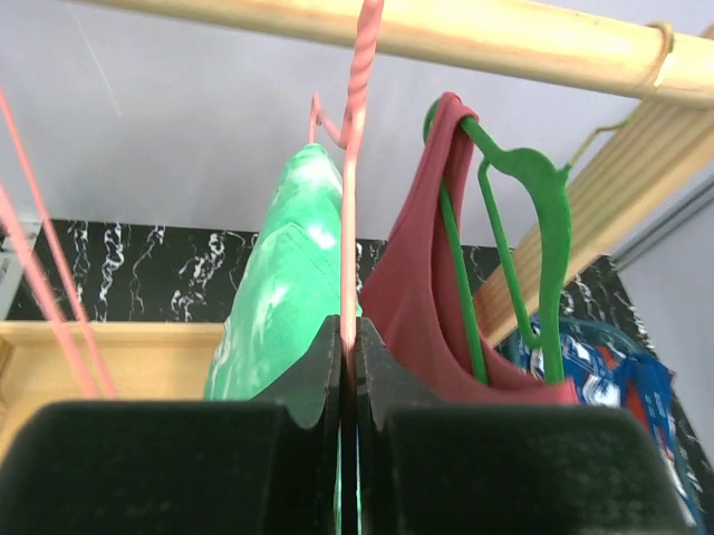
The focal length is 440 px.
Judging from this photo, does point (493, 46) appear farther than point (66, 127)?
No

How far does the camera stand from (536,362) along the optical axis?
65.8 cm

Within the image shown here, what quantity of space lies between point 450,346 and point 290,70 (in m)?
0.38

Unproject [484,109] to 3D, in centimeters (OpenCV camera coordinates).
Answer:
(17.4, -22.4, 59.8)

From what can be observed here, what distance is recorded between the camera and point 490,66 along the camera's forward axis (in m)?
0.17

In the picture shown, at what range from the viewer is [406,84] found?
0.55m

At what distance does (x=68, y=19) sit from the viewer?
44.9 centimetres

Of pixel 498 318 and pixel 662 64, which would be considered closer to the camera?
pixel 662 64

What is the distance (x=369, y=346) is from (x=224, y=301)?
0.62 meters

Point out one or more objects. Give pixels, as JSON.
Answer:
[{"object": "pink hanger", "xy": [349, 167]}, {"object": "green hanger", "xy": [524, 223]}]

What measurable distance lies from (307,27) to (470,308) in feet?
0.80

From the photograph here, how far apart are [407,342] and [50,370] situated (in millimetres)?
487

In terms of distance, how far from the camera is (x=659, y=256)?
0.88 meters

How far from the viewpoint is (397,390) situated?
0.08m

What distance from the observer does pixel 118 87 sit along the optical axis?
0.52 meters

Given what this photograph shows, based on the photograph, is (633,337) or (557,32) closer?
(557,32)

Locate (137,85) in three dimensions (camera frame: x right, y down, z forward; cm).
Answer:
(-26.7, -22.5, 52.0)

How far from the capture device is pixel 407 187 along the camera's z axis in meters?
0.72
